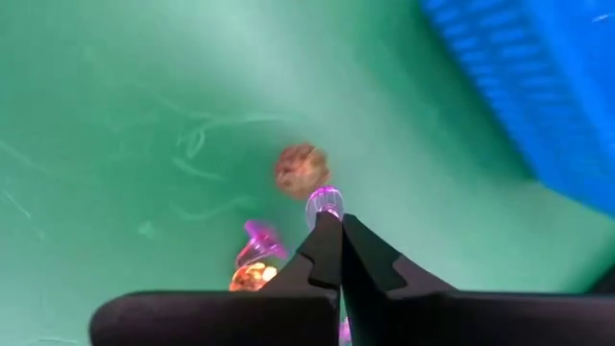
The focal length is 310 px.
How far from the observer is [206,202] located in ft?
0.435

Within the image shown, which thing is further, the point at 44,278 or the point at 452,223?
the point at 452,223

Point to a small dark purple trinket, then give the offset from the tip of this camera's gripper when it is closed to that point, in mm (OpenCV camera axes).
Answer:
[325, 203], offset (-4, -5, 34)

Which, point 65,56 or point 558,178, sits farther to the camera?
point 558,178

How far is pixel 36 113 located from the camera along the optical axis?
0.368 feet

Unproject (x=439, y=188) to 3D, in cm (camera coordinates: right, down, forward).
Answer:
(6.6, 0.8, 16.0)

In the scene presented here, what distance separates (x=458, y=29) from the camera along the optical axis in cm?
13.2

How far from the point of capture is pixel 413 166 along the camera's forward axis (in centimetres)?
15.5

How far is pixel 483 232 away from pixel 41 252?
20.9 centimetres

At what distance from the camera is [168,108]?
0.123 metres

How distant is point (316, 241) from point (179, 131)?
3.12 inches

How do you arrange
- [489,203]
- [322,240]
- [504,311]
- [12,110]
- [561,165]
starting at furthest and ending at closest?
1. [489,203]
2. [561,165]
3. [12,110]
4. [322,240]
5. [504,311]

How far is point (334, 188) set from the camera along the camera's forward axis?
14.6 cm

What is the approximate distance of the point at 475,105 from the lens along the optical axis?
15.7 centimetres

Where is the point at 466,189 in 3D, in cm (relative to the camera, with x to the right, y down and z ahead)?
(8.2, 0.8, 16.4)

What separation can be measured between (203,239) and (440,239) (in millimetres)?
120

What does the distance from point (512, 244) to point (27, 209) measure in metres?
0.235

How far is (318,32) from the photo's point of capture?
5.22 inches
